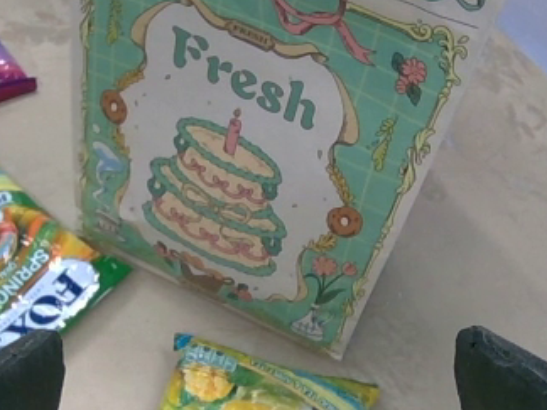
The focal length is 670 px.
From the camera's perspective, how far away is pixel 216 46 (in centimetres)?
33.1

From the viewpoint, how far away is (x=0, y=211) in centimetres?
45.1

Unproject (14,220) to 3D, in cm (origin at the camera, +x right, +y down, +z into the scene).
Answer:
(-17.6, 1.1, 44.8)

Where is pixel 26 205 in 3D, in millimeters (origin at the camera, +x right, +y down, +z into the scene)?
(-171, 0, 458)

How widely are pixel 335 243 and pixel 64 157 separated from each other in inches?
10.10

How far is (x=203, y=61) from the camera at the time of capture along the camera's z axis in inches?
13.29

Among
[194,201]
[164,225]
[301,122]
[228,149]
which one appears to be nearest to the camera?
[301,122]

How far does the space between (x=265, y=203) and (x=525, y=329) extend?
9.42 inches

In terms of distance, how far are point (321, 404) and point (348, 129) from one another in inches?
6.85

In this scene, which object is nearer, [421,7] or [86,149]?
[421,7]

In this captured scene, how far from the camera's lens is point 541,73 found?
635 mm

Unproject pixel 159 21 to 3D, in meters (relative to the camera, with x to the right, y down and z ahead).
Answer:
(-0.057, -0.091, 0.338)

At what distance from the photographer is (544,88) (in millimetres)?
624

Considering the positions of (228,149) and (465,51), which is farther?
(228,149)

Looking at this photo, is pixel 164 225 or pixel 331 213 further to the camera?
pixel 164 225

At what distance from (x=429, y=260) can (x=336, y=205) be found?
0.607 ft

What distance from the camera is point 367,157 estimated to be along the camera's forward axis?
1.047ft

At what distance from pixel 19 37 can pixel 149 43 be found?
288 mm

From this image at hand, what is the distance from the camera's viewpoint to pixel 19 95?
545mm

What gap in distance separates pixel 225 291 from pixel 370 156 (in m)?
0.152

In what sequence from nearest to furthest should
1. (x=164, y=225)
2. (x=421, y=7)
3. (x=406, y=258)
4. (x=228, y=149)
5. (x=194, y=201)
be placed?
1. (x=421, y=7)
2. (x=228, y=149)
3. (x=194, y=201)
4. (x=164, y=225)
5. (x=406, y=258)

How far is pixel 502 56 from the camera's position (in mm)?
642

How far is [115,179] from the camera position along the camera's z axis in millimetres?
410
